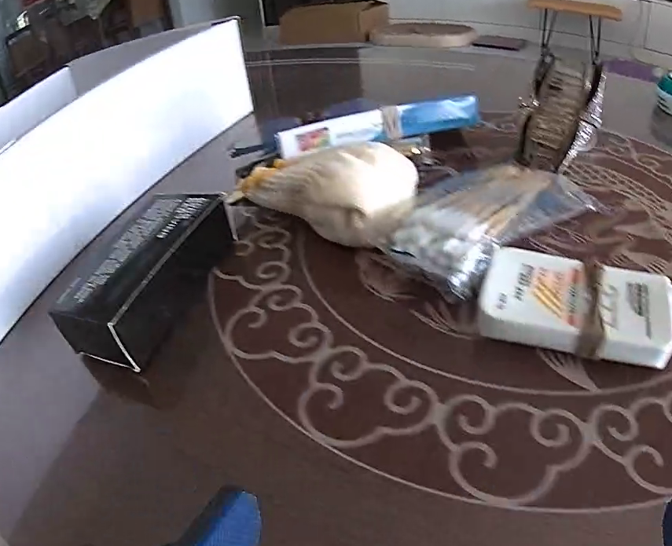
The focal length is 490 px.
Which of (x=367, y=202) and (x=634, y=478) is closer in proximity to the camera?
(x=634, y=478)

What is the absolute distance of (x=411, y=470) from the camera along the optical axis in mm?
161

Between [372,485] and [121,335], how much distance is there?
0.132m

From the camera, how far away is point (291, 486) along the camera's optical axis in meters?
0.166

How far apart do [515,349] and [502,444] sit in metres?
0.047

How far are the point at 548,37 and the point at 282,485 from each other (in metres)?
2.844

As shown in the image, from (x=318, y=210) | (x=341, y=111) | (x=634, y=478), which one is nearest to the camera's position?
(x=634, y=478)

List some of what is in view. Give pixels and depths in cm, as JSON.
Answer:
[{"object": "black box", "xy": [147, 278], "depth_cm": 22.3}, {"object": "white bottle", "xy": [592, 309], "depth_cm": 18.1}, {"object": "dark patterned round table", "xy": [529, 482], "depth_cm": 14.7}]

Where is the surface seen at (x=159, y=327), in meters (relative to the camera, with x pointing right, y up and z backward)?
(-0.091, -0.024, -0.234)

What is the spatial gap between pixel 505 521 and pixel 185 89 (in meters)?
0.399

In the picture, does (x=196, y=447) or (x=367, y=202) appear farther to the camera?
(x=367, y=202)

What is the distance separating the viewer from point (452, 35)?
7.952ft

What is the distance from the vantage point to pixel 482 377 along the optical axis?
0.610 ft

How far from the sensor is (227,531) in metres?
0.095

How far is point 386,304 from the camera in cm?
22.8

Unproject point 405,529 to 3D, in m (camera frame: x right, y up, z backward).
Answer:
(0.020, -0.086, -0.145)

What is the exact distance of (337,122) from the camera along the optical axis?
0.320m

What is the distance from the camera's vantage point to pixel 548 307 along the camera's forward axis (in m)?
0.187
